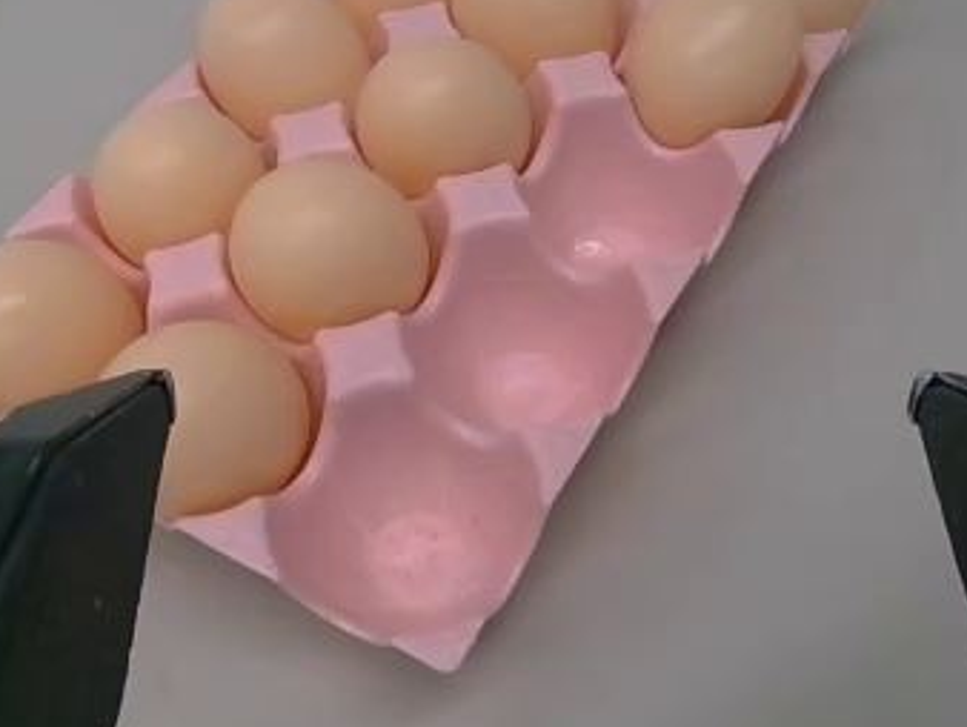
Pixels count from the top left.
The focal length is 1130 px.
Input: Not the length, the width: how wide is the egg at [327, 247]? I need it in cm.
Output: 3.8 cm.
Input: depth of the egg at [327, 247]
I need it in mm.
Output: 220 mm.
